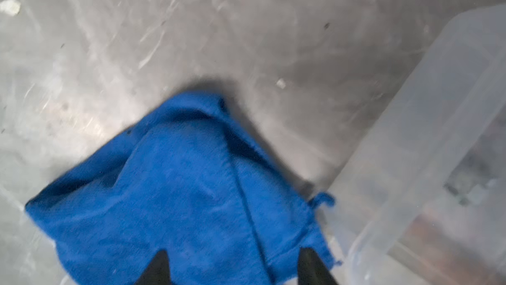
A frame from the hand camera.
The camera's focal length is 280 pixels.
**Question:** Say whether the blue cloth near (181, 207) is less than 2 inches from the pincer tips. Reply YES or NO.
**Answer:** NO

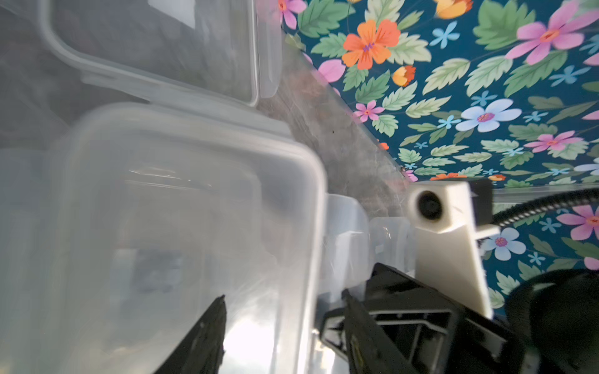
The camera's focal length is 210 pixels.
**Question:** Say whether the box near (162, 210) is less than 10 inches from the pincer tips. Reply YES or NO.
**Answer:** YES

